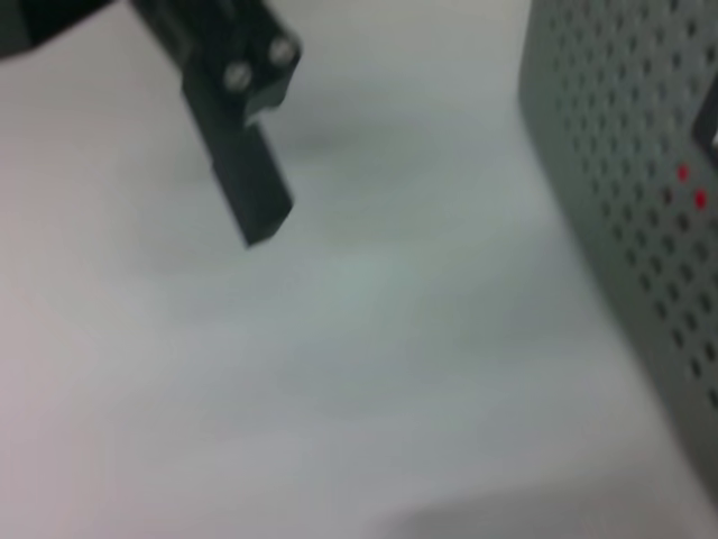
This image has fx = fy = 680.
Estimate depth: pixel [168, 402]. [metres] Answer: approx. 0.246 m
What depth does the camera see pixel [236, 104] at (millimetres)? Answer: approx. 142 mm
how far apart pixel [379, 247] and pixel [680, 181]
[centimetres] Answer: approx. 12.0 cm
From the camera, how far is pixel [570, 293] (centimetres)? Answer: approx. 26.3 cm
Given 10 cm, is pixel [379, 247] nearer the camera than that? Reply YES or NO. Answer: NO
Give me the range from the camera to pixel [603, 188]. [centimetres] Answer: approx. 23.7 cm
